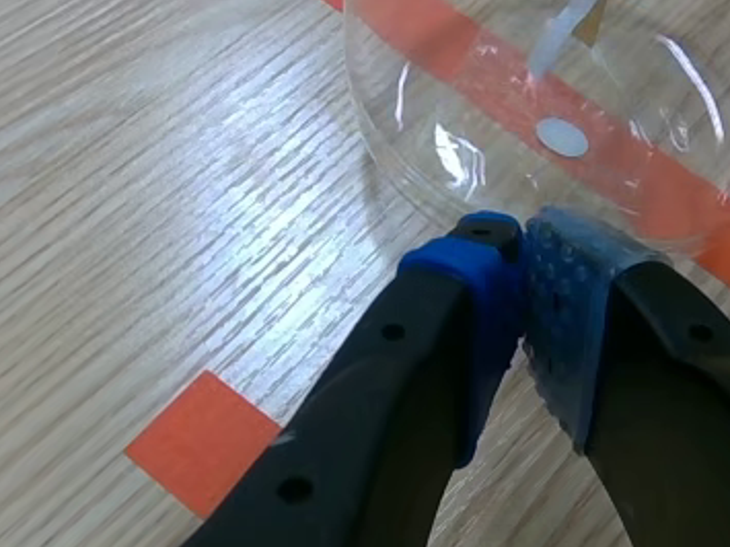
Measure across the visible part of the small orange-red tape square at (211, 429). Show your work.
True size: about 2.0 cm
Edge pixels: (163, 486), (240, 395)
Apparent size = sqrt((240 - 163)^2 + (486 - 395)^2) = 119 px
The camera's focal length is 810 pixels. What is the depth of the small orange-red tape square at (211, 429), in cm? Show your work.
Depth = focal length * true size / apparent size = 810 * 2.0 / 119 = 13.6 cm
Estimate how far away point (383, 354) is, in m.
0.086
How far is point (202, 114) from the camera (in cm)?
18.3
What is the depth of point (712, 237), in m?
0.172
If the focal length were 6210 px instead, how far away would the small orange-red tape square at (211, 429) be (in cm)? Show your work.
Depth = focal length * true size / apparent size = 6210 * 2.0 / 119 = 104.4 cm
